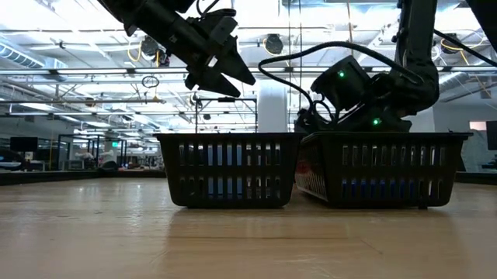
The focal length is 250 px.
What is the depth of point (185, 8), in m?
0.421
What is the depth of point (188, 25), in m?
0.398
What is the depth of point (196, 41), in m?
0.398
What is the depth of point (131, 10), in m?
0.379
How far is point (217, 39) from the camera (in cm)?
34.1
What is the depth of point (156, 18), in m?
0.381
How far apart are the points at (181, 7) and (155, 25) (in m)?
0.071
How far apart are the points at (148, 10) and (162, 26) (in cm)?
2.9
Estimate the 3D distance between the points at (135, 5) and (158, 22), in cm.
4.1
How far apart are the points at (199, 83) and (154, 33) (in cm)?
11.7
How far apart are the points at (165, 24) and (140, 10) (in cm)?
3.9
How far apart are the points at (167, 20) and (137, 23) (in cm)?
4.8
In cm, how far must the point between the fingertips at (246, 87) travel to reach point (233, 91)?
3.5
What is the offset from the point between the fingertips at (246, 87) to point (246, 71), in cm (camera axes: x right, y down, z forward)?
0.0, -1.8, -4.2
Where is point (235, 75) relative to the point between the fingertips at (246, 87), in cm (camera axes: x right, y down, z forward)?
-1.7, -0.9, -5.1
